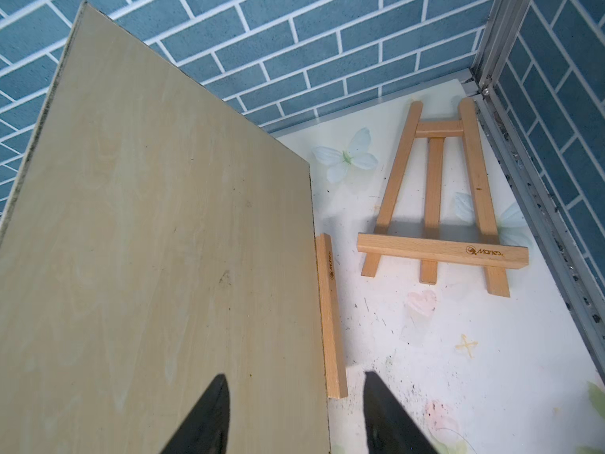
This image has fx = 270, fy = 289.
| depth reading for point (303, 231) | 37.2 centimeters |
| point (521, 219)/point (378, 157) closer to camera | point (521, 219) |
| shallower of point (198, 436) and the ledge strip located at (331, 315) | point (198, 436) |
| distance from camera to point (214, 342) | 22.1 centimeters |
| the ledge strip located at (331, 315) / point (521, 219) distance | 29.1 centimeters |
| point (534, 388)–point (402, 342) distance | 14.3 centimeters |
